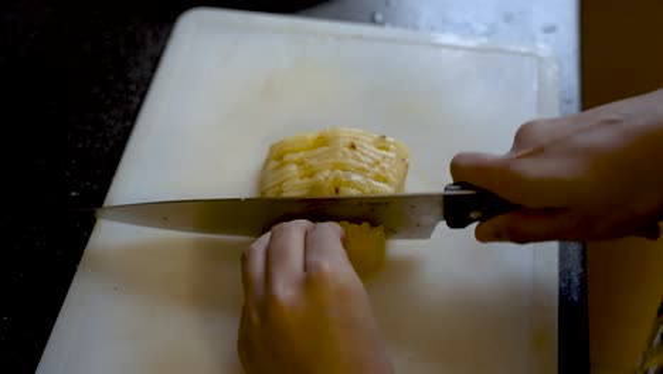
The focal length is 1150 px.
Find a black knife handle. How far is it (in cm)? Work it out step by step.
Position in the image: (472, 204)
Edges: (444, 204), (519, 206)
Size in pixels = sqrt((519 - 444)^2 + (206 - 204)^2) = 75 px
Real size: about 3.9 cm
Depth = focal length * real size / size in pixels = 1150 * 3.9 / 75 = 59.8 cm
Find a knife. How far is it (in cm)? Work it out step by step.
Position in the image: (319, 208)
Edges: (95, 214), (517, 206)
Size in pixels = sqrt((517 - 95)^2 + (214 - 206)^2) = 422 px
Real size: about 23.0 cm
Depth = focal length * real size / size in pixels = 1150 * 23.0 / 422 = 62.7 cm
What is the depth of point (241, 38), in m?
0.764
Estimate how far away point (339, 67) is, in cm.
74.7
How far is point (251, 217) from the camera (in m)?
0.633
